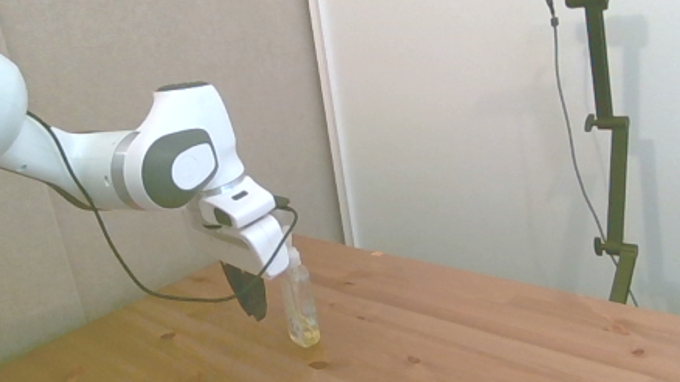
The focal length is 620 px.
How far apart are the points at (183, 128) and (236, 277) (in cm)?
25.7
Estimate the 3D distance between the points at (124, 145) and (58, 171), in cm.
8.5
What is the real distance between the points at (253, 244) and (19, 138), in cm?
27.9
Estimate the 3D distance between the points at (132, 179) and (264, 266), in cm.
19.3
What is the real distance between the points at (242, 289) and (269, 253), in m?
0.144
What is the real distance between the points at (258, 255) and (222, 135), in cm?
15.4
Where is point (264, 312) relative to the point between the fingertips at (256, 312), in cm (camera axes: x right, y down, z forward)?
1.4, -0.4, -1.5
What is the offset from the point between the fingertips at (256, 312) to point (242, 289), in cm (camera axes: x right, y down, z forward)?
-1.9, -3.5, -0.7
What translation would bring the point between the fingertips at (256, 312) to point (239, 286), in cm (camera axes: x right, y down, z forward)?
-2.2, -4.0, -1.1
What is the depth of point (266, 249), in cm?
76.4
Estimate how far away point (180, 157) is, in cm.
68.7
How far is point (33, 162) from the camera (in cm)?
66.3
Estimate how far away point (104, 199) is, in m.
0.709
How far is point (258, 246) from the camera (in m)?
0.757
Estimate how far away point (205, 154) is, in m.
0.719
